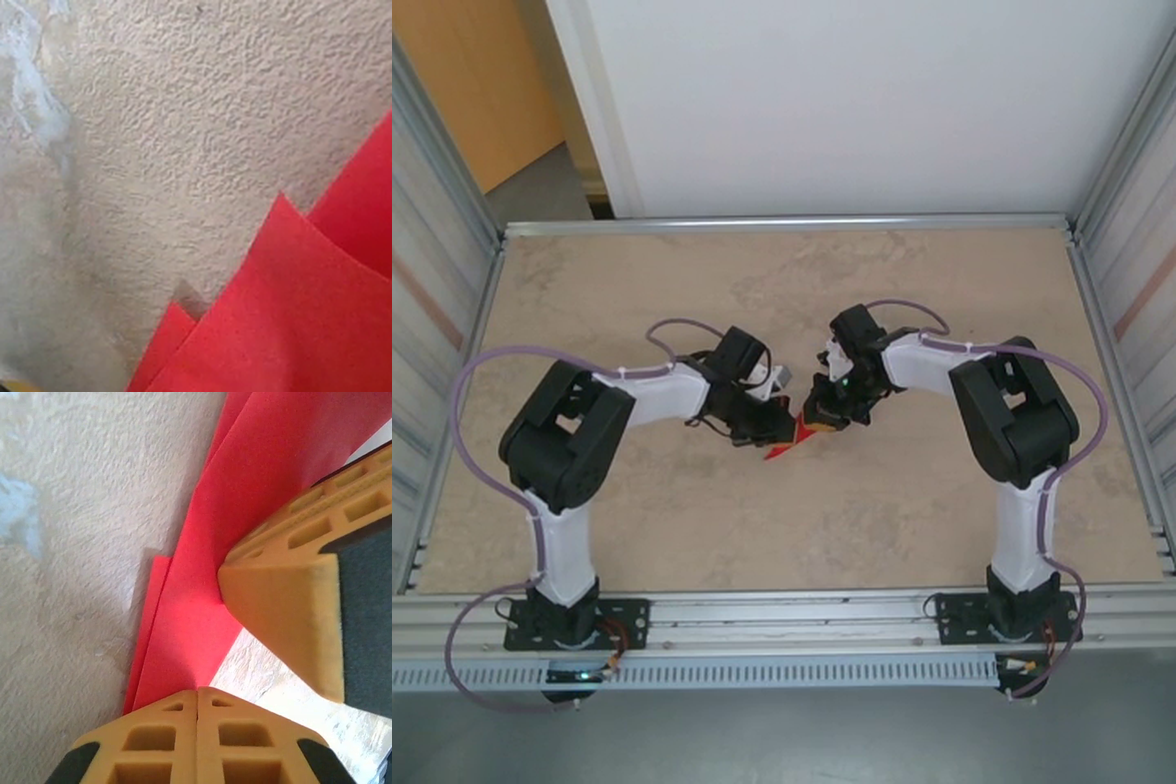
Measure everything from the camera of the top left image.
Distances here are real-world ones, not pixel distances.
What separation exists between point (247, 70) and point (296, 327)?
29 millimetres

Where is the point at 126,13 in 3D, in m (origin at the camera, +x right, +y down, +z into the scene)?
(-0.008, -0.020, 0.083)

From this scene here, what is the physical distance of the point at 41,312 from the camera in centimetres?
13.3

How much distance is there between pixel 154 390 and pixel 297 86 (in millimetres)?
60

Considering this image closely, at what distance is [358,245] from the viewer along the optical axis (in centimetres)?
7.0

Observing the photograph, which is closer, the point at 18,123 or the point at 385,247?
the point at 385,247

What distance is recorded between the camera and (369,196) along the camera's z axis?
0.066m

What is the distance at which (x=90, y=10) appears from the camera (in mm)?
87

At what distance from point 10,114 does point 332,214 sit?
58 mm

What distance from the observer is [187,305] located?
0.099 meters

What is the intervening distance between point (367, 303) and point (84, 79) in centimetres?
4.6

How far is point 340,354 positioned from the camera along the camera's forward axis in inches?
3.03

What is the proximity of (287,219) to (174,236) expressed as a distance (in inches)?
0.86

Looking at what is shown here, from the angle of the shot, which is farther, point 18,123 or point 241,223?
point 18,123

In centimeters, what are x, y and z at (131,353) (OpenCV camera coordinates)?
(-1.0, 2.5, 11.5)

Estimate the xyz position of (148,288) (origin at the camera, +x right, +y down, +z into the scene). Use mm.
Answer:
(-6, 13, 104)

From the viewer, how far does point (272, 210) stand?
7.8 centimetres

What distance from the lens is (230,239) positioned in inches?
3.41

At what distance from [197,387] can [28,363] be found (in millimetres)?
57

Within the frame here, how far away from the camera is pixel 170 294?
0.331 ft
